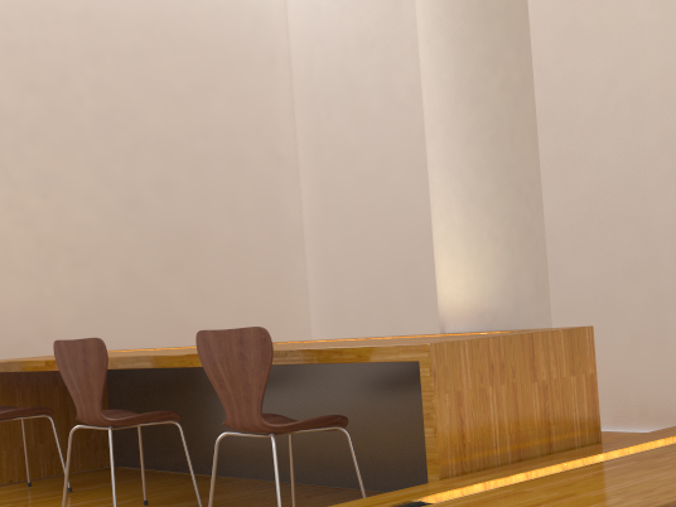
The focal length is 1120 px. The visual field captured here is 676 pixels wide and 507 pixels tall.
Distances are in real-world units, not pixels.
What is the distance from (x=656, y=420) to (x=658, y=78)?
169 cm

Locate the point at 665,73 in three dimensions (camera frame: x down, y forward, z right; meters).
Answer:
(-0.88, 5.40, 1.59)

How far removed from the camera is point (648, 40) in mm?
5464

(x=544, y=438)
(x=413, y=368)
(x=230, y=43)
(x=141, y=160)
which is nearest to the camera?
(x=544, y=438)

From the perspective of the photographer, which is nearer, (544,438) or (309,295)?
(544,438)

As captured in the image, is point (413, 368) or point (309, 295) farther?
point (309, 295)

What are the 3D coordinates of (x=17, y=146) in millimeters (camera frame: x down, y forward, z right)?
(-578, 6307, -1748)

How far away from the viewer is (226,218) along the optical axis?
7154 millimetres

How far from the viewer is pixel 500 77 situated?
160 inches

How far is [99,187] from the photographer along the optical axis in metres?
6.60

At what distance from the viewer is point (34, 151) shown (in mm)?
6370

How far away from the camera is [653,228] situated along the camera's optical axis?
17.9 ft

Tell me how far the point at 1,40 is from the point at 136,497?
2849mm

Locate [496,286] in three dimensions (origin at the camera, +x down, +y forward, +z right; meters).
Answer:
(0.12, 4.03, 0.57)

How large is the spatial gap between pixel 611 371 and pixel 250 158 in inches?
112

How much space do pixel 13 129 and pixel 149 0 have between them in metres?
1.24

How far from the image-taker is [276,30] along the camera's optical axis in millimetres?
7558

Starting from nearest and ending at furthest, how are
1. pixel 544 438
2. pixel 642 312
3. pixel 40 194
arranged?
1. pixel 544 438
2. pixel 642 312
3. pixel 40 194

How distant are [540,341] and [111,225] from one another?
378 centimetres

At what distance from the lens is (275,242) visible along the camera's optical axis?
7391mm

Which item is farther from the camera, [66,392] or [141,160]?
[141,160]

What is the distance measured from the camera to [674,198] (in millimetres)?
5363

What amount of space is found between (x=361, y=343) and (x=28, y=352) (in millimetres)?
3182
